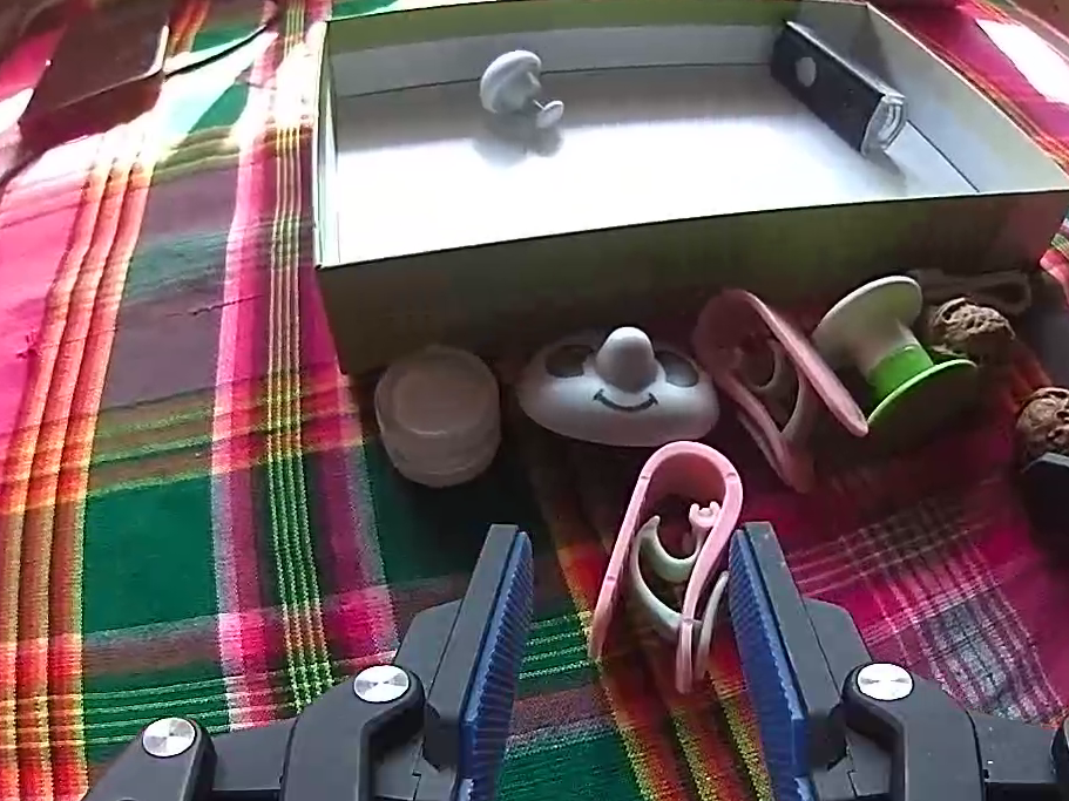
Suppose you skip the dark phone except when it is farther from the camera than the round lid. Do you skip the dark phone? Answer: no
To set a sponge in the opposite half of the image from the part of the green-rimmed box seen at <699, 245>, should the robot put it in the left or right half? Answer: left
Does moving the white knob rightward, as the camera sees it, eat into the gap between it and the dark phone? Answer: no
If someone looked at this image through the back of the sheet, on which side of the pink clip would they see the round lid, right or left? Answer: right
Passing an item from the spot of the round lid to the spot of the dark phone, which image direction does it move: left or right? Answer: left
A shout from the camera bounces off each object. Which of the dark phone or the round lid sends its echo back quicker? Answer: the round lid
